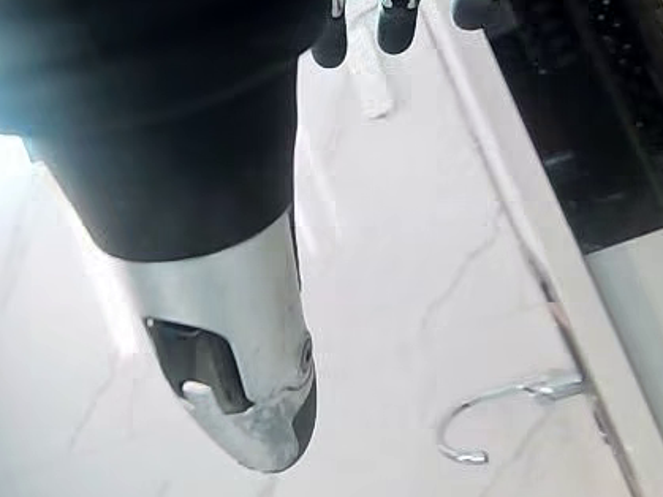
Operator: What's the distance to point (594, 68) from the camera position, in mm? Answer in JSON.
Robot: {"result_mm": 638}
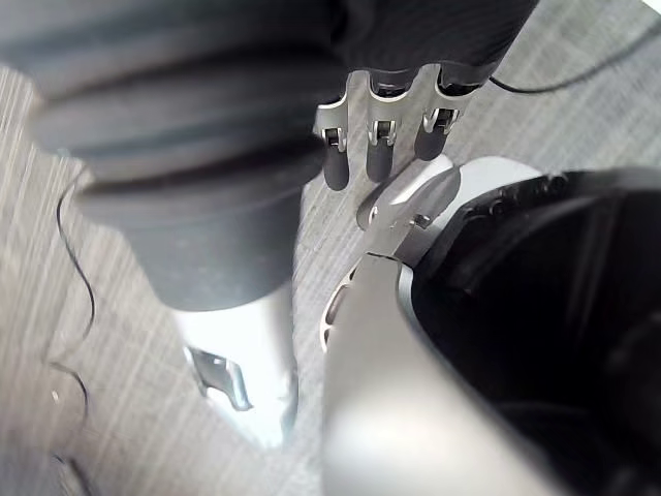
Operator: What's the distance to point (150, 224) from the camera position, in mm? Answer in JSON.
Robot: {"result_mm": 61}
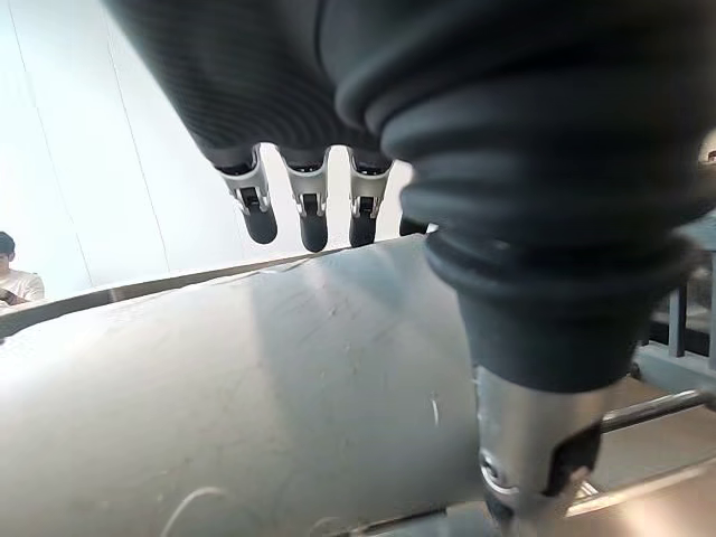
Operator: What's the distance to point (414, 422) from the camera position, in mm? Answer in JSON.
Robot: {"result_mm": 87}
